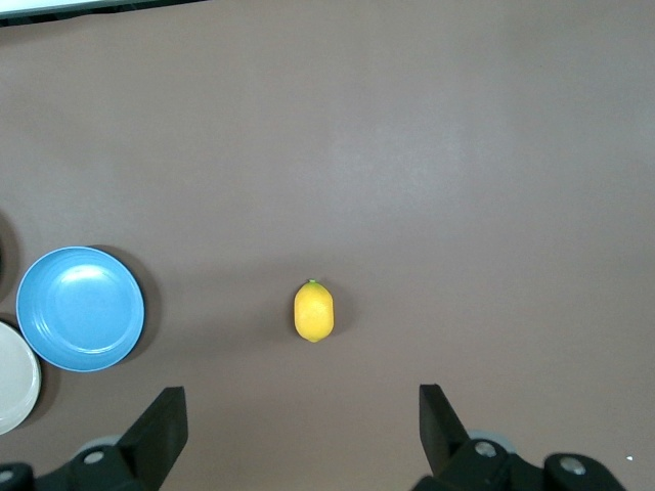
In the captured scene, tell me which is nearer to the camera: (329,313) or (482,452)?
(482,452)

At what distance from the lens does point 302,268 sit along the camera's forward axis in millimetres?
625

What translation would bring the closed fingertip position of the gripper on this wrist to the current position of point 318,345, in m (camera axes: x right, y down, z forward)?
(-0.007, 0.098, 0.473)

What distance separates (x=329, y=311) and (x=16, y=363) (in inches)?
20.19

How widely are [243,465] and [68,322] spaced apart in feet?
1.20

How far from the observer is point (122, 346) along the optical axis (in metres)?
0.62

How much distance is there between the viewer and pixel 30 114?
607 millimetres

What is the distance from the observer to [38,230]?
0.62m

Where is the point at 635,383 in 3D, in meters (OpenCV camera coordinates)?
(0.494, 0.220, 0.636)

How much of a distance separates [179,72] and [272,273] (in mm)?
340

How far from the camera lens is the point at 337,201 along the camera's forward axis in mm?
615

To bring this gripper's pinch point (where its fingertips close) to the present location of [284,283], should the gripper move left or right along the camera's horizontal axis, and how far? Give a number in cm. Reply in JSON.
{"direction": "left", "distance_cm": 6.2}

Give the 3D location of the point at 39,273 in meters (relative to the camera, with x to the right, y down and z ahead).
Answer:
(-0.450, 0.041, 0.607)

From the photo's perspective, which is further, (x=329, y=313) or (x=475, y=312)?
(x=475, y=312)

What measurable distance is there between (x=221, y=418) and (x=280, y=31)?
0.62 meters

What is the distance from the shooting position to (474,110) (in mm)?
600

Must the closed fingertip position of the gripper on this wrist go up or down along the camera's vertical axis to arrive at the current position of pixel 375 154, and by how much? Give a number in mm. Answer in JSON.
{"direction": "up", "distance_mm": 201}

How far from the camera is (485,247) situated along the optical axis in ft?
2.03

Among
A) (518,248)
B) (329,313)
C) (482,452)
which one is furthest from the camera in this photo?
(518,248)

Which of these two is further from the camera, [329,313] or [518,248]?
[518,248]

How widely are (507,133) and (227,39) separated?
1.470ft

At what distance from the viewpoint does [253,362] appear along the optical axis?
640 millimetres

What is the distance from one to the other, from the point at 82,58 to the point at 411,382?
72.1 cm

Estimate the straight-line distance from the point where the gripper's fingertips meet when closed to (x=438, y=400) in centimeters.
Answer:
5.7

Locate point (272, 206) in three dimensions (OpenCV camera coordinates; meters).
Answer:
(-0.089, -0.064, 0.617)

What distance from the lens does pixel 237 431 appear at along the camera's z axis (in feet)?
2.13

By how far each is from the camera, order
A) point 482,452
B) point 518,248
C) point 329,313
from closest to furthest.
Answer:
point 482,452 < point 329,313 < point 518,248
